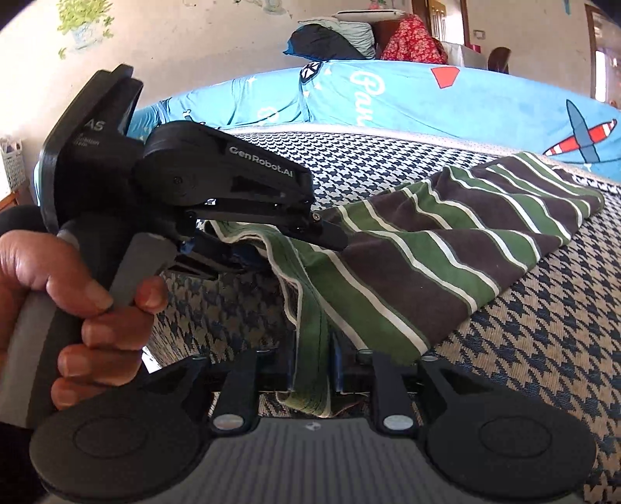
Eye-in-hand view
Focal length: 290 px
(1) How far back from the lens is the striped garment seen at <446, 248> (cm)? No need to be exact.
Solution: 21 centimeters
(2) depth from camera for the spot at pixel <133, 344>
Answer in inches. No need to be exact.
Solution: 4 inches
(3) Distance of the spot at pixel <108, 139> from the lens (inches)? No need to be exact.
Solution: 4 inches
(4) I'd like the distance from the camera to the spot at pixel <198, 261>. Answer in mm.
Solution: 184 millimeters
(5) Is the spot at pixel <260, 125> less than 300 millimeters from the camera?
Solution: no
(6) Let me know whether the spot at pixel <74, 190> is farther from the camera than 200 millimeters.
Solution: no
